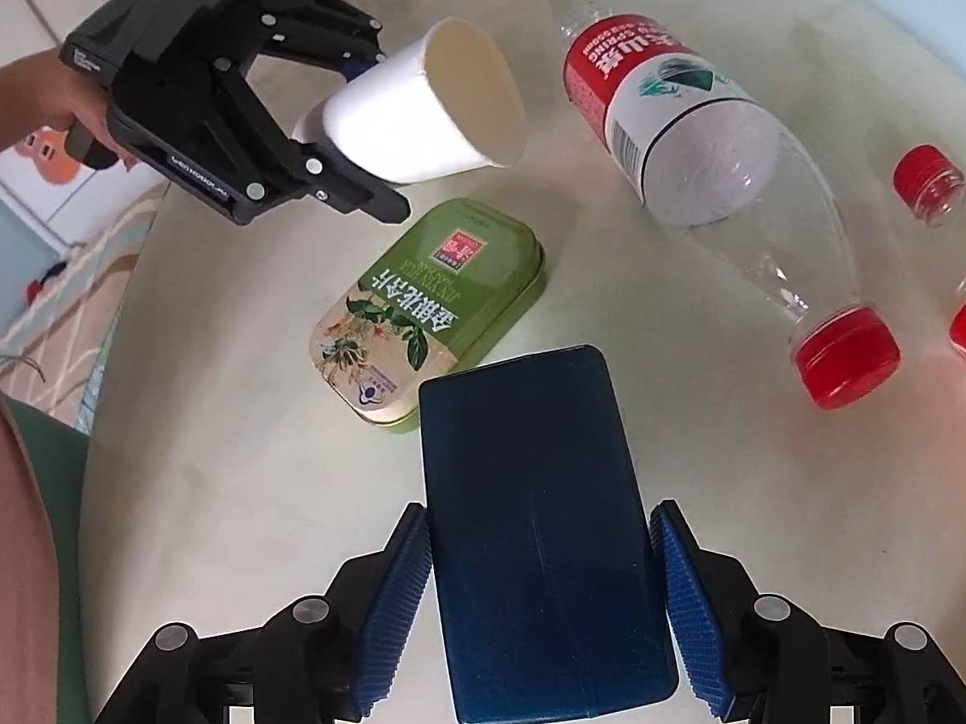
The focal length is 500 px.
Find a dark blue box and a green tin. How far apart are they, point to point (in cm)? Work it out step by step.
Dark blue box: at (543, 553), depth ≈ 10.3 cm
Green tin: at (430, 315), depth ≈ 16.9 cm
Gap in the image plane ≈ 7.3 cm
Depth gap = 16.9 − 10.3 = 6.6 cm
Distance = √(gap in the image plane² + depth gap²) = √(7.3² + 6.6²) = 9.8 cm
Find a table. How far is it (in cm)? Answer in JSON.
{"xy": [228, 513], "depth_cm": 17.9}
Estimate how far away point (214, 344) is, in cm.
22.3
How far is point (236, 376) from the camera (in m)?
0.209
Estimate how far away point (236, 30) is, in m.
0.121
